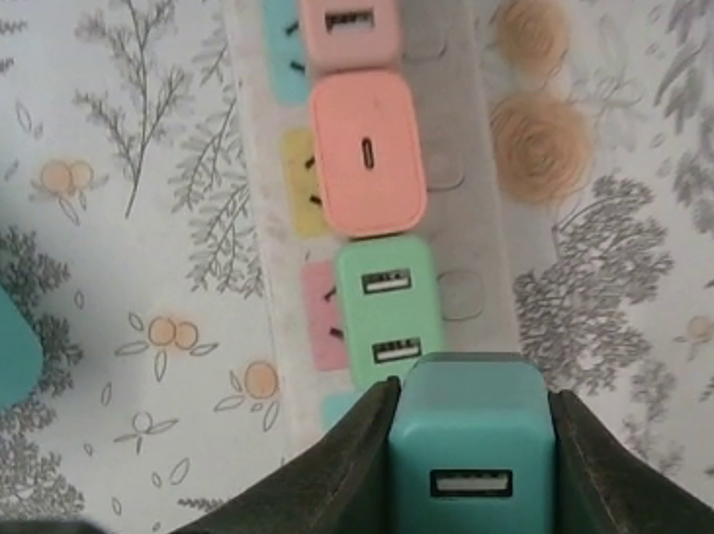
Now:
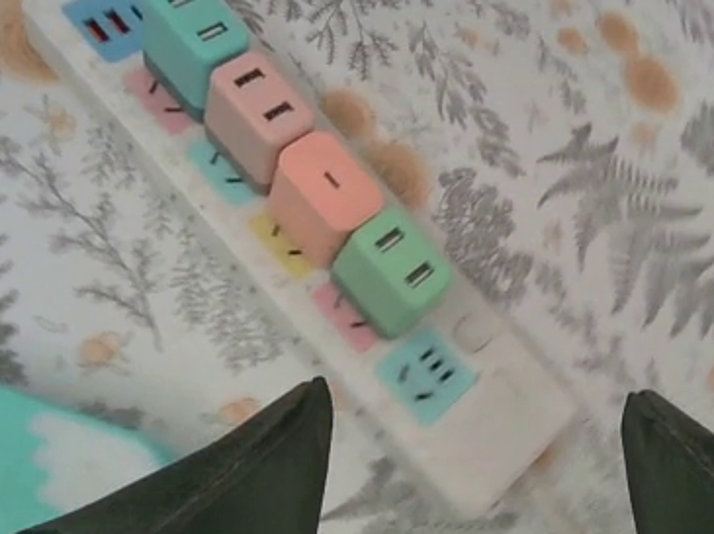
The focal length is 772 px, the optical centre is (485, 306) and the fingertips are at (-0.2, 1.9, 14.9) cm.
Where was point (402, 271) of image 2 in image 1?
[375, 336]
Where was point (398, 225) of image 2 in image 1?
[411, 266]
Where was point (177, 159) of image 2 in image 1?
[245, 3]
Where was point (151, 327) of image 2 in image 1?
[133, 183]
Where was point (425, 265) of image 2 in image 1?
[413, 341]
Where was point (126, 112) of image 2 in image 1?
out of view
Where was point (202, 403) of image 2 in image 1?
[137, 301]
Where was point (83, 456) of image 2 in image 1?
out of view
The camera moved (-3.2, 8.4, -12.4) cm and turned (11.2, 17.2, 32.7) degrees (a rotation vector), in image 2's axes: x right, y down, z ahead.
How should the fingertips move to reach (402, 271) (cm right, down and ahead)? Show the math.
Match in image 1: (375, 336)
Lens distortion: small
Without the rotation = (375, 336) rotated by (-11.2, -17.2, -32.7) degrees = (209, 625)
Parallax in y = 625 − 271 = 354 px
Pixels from centre = 625 − 306 = 319 px
Depth = (focal length × move down − pixels from centre × move ahead) ÷ parallax = (772 × 8.4 − 319 × (-12.4)) ÷ 354 = (6484.8 − (-3955.6)) ÷ 354 = 10440.4 ÷ 354 = 29.5 cm
Right of the camera = (x − centre x) × depth ÷ focal length = (402 − 485) × 29.5 ÷ 772 = -3.2 cm
Down from the camera = (y − centre y) × depth ÷ focal length = (271 − 306) × 29.5 ÷ 772 = -1.3 cm
From the fingertips = (right, down, depth) − fingertips = (-3.2, -1.3, 29.5) − (-0.2, 1.9, 14.9) = (-3.0, -3.2, 14.6) cm
Between the fingers? no
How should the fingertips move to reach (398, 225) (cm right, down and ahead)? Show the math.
Match in image 1: (411, 266)
Lens distortion: small
Without the rotation = (411, 266) rotated by (-11.2, -17.2, -32.7) degrees = (206, 534)
Parallax in y = 534 − 225 = 309 px
Pixels from centre = 534 − 306 = 228 px
Depth = (focal length × move down − pixels from centre × move ahead) ÷ parallax = (772 × 8.4 − 228 × (-12.4)) ÷ 309 = (6484.8 − (-2827.2)) ÷ 309 = 9312 ÷ 309 = 30.1 cm
Right of the camera = (x − centre x) × depth ÷ focal length = (398 − 485) × 30.1 ÷ 772 = -3.4 cm
Down from the camera = (y − centre y) × depth ÷ focal length = (225 − 306) × 30.1 ÷ 772 = -3.2 cm
From the fingertips = (right, down, depth) − fingertips = (-3.4, -3.2, 30.1) − (-0.2, 1.9, 14.9) = (-3.2, -5.1, 15.2) cm
Between the fingers? no
